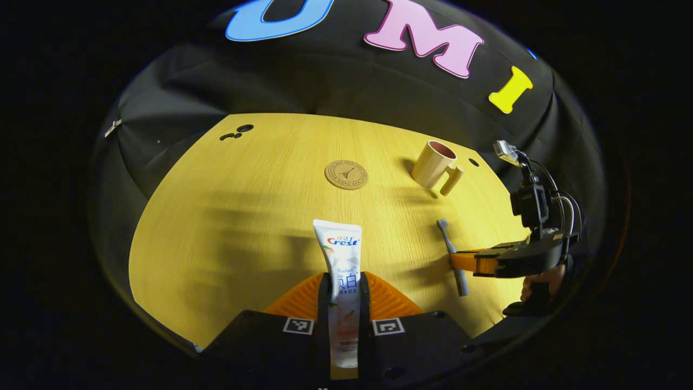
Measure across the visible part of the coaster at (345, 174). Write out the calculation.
Actual size ≈ 9.0 cm
Opposite edges: (325, 174), (367, 174)
Size in pixels = 367 − 325 = 42 px
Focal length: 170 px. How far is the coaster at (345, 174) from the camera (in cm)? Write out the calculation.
Distance = focal length × actual size / size in pixels = 170 × 9.0 / 42 = 36.4 cm
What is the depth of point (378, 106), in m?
0.473
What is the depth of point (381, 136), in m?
0.506
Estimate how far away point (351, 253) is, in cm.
13.1
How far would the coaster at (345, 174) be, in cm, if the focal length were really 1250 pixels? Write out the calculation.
Distance = focal length × actual size / size in pixels = 1250 × 9.0 / 42 = 267.9 cm
